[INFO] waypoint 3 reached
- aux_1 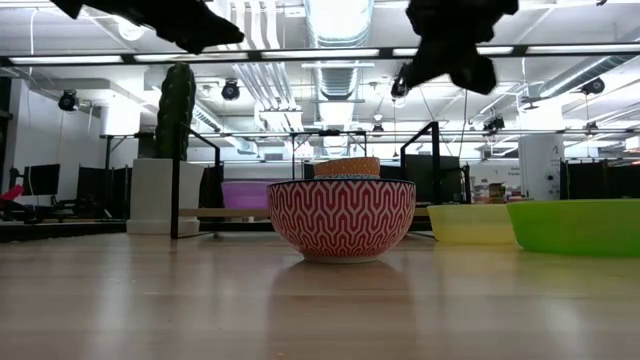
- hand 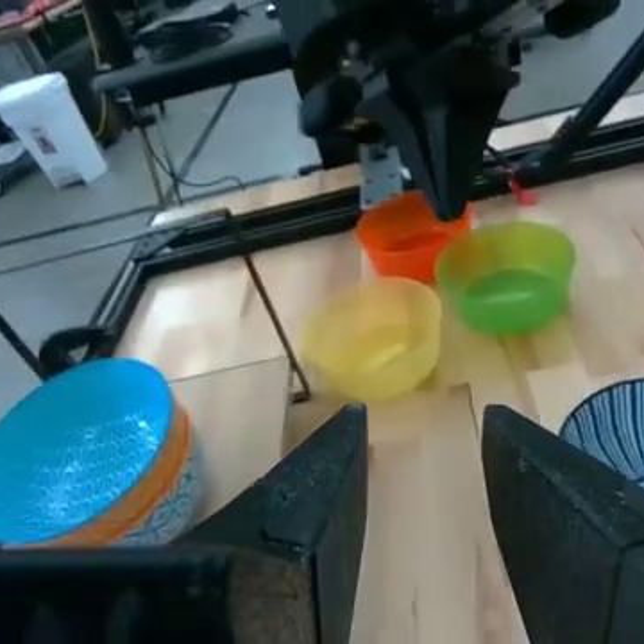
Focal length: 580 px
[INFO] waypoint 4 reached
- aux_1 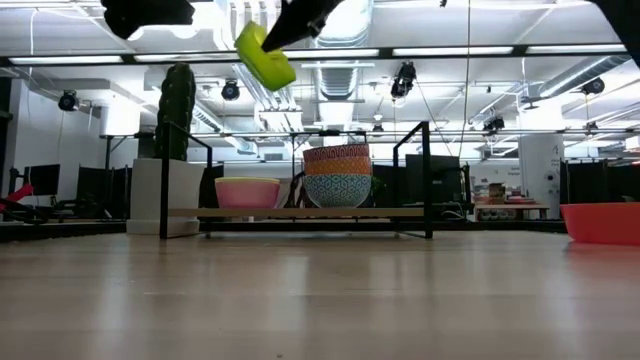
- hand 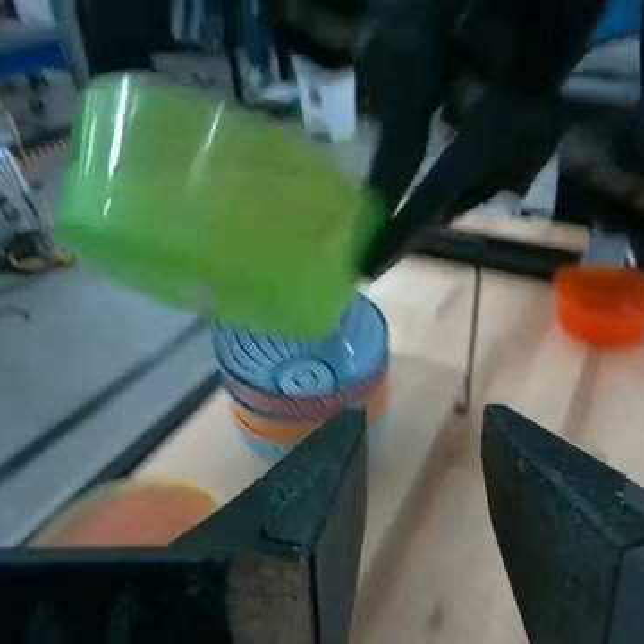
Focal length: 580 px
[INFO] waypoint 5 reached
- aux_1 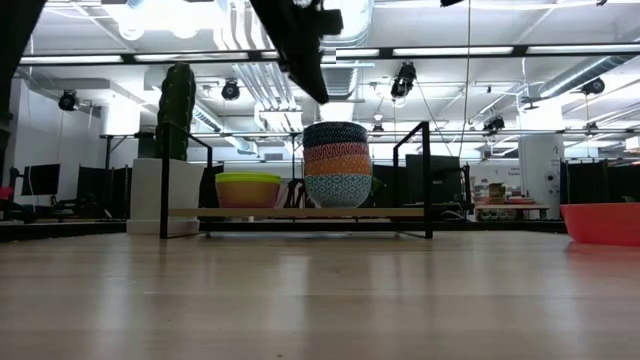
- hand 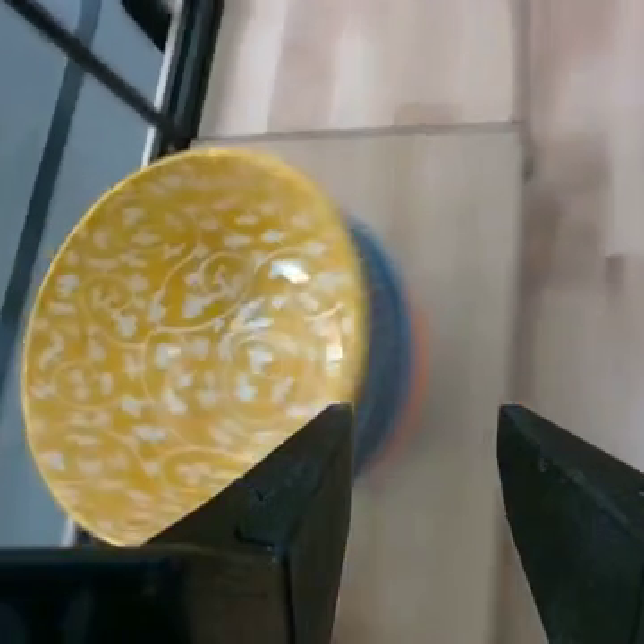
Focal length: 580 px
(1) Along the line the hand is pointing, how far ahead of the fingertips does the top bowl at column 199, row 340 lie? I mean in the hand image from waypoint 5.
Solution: 8.0 cm
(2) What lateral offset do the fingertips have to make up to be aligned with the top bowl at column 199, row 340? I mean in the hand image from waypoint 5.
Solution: left 6.7 cm
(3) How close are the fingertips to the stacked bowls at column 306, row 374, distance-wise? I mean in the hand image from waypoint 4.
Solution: 26.7 cm
